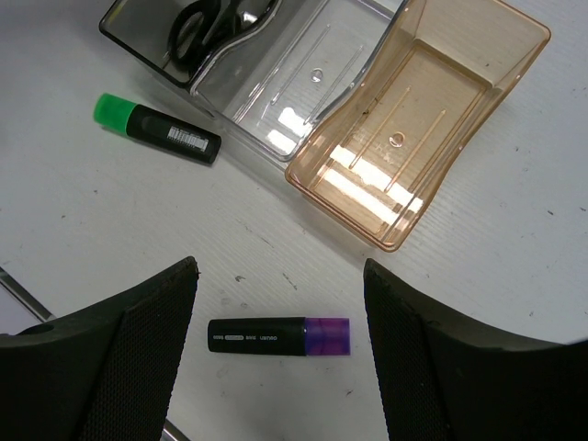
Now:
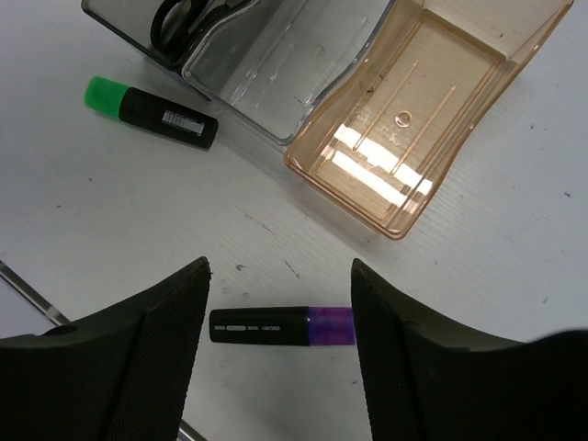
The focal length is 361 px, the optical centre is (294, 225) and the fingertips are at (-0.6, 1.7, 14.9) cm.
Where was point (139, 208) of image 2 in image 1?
[142, 219]
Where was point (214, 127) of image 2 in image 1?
[217, 143]
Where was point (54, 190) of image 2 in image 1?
[59, 201]
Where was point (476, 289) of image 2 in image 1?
[466, 302]
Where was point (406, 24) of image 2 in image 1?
[399, 52]
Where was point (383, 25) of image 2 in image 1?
[379, 52]
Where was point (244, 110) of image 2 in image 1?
[247, 128]
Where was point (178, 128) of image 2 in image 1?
[183, 144]
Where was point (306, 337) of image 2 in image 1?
[302, 347]
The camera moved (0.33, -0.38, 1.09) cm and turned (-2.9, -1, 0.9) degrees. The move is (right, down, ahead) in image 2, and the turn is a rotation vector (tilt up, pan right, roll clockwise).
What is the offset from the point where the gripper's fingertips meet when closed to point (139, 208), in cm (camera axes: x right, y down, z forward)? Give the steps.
In image 1: (142, 219)
Lens distortion: small
Corrected for the turn = (142, 219) rotated by (2.9, 1, -0.9) degrees = (149, 203)
Shift in x = 149 - 139 = 10 px
Pixels from centre = 149 - 294 = -145 px
Depth = (focal length × move right - pixels from centre × move ahead) / shift = (361 × 0.33 - (-145) × 1.09) / 10 = (119.13 - (-158.05)) / 10 = 277.18 / 10 = 27.7 cm
Right of the camera = (x - centre x) × depth / focal length = (139 - 294) × 27.7 / 361 = -11.9 cm
Down from the camera = (y - centre y) × depth / focal length = (208 - 225) × 27.7 / 361 = -1.3 cm
From the fingertips = (right, down, depth) - fingertips = (-11.9, -1.3, 27.7) - (-0.6, 1.7, 14.9) = (-11.3, -3.0, 12.8) cm
Between the fingers? no
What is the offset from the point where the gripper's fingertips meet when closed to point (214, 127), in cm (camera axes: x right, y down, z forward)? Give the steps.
In image 1: (217, 143)
Lens distortion: small
Corrected for the turn = (217, 143) rotated by (2.9, 1, -0.9) degrees = (221, 125)
Shift in x = 221 - 214 = 7 px, too small to triangulate
Depth by eye ≈ 26.7 cm
Right of the camera = (x - centre x) × depth / focal length = (214 - 294) × 26.7 / 361 = -5.9 cm
Down from the camera = (y - centre y) × depth / focal length = (127 - 225) × 26.7 / 361 = -7.2 cm
From the fingertips = (right, down, depth) - fingertips = (-5.9, -7.2, 26.7) - (-0.6, 1.7, 14.9) = (-5.3, -8.9, 11.8) cm
Between the fingers? no
